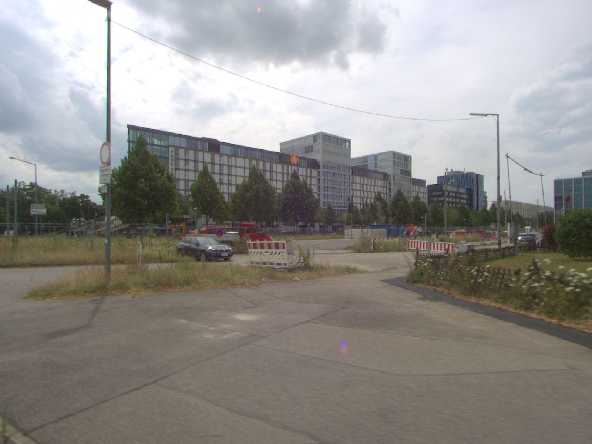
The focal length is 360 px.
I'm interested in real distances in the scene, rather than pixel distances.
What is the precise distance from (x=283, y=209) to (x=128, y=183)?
98.0 feet

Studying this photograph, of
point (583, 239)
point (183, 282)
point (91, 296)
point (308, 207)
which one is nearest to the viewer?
point (91, 296)

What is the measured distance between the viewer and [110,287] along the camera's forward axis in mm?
8906

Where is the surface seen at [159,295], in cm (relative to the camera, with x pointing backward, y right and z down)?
(-821, -303, 158)

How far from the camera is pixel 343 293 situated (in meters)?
8.67

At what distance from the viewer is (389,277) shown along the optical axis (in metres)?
12.1

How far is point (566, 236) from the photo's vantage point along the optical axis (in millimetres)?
14376

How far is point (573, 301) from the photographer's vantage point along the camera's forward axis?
5.54 m

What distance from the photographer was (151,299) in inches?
302

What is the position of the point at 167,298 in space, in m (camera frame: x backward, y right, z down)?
(-7.83, -2.72, 1.57)

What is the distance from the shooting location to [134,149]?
176 ft

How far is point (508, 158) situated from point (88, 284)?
21.4m

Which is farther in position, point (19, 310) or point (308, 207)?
point (308, 207)

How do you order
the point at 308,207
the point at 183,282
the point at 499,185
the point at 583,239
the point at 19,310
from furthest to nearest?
1. the point at 308,207
2. the point at 499,185
3. the point at 583,239
4. the point at 183,282
5. the point at 19,310

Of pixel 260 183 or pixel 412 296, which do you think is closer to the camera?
pixel 412 296

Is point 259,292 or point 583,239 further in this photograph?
point 583,239

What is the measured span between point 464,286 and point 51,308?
28.4 ft

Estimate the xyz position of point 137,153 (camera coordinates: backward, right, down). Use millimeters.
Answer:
(-53721, -22818, -9430)

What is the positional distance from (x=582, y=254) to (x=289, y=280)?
1263 centimetres

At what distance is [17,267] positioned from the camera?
55.7ft

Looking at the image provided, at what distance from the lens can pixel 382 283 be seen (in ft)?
33.8

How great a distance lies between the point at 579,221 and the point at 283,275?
1191 cm

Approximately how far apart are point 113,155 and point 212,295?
438 cm
